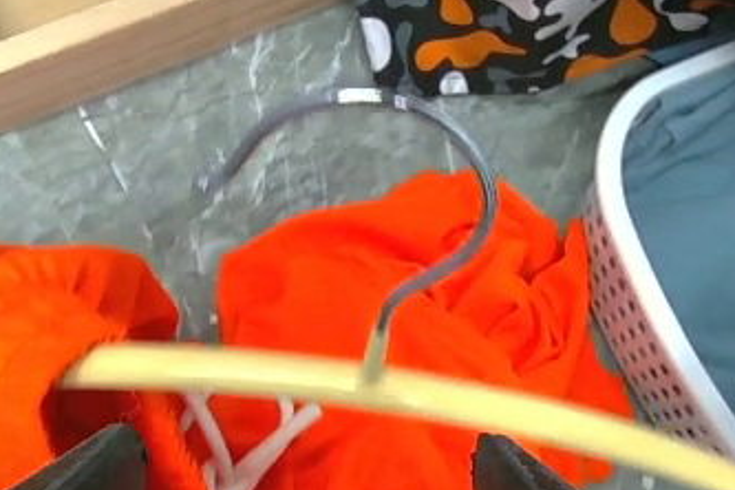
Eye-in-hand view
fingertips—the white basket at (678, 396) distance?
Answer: 31.3 cm from the fingertips.
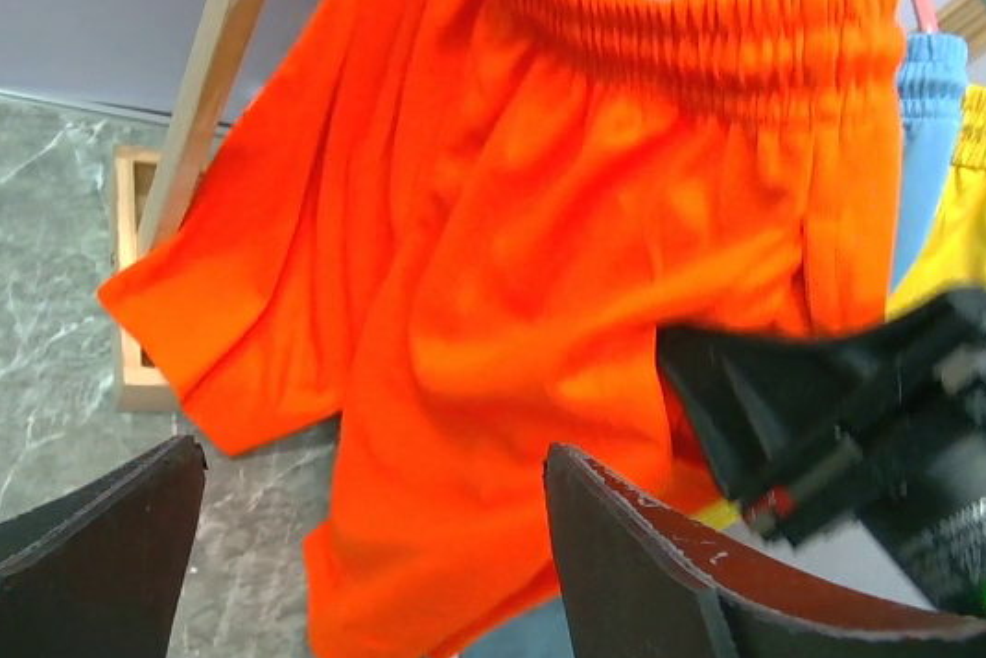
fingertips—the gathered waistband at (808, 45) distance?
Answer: 20.2 cm from the fingertips.
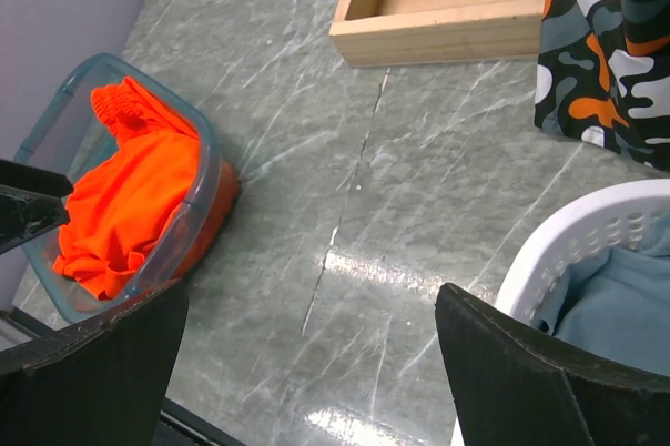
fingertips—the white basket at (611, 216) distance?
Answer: 18.7 cm from the fingertips.
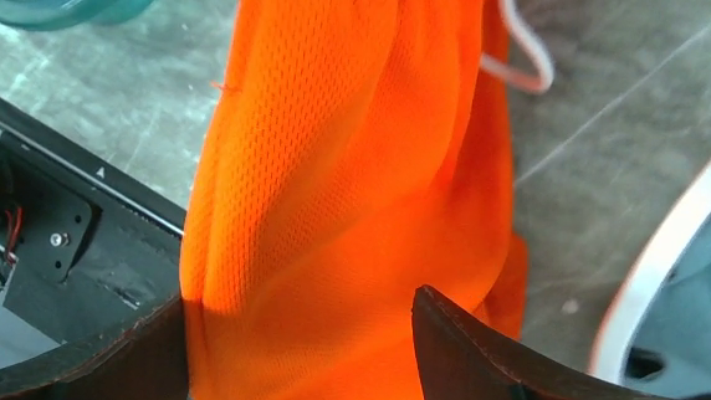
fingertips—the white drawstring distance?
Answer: 22.8 cm from the fingertips.
